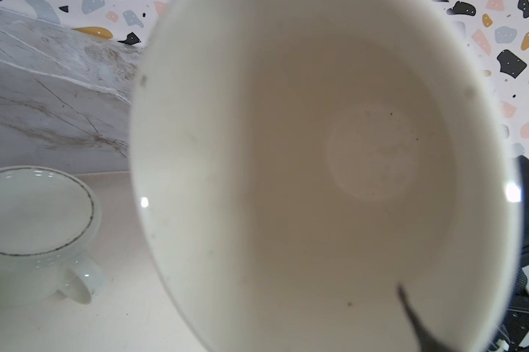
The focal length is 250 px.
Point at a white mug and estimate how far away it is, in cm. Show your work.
Position in the image: (24, 215)
Opposite edges: (22, 166), (27, 303)
Apparent size = √((27 - 22)² + (303 - 166)²) = 137 px
Physical size ≈ 10.4 cm
Depth = focal length · physical size / apparent size = 250 · 10.4 / 137 = 19.0 cm
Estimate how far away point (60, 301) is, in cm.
22.4
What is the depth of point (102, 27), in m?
0.451
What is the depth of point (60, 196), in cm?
19.7
